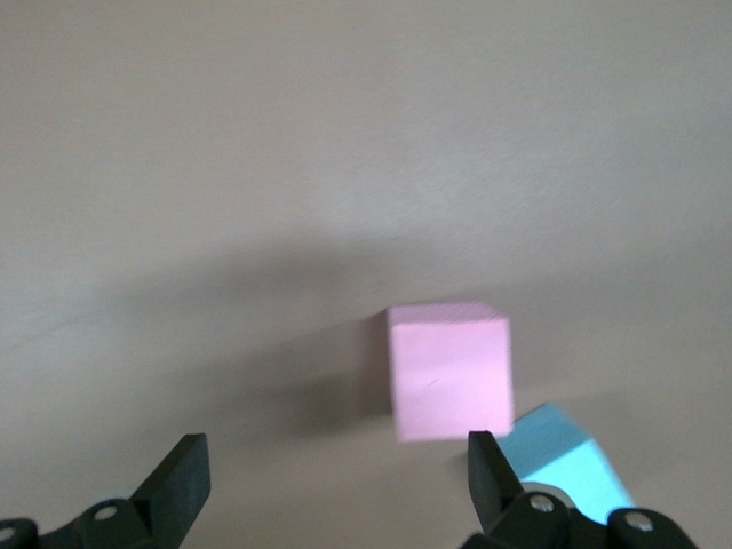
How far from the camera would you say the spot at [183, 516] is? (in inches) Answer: 5.0 in
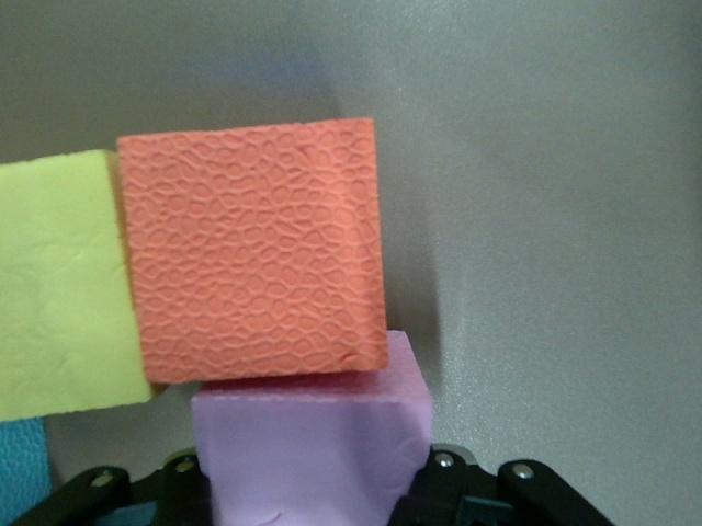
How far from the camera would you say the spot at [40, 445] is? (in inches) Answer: 6.4 in
